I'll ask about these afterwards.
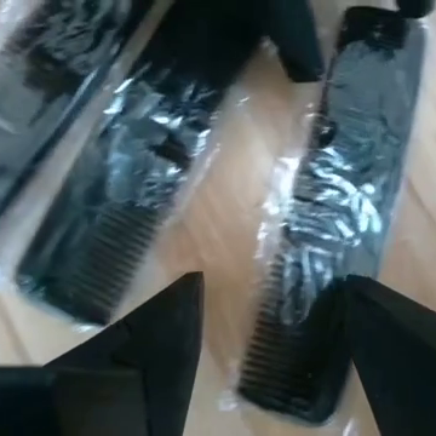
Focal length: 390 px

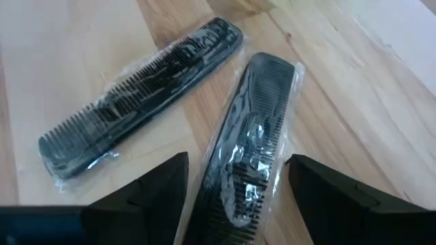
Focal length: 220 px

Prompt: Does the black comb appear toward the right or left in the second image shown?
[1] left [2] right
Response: 1

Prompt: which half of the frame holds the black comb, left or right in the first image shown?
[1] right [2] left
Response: 1

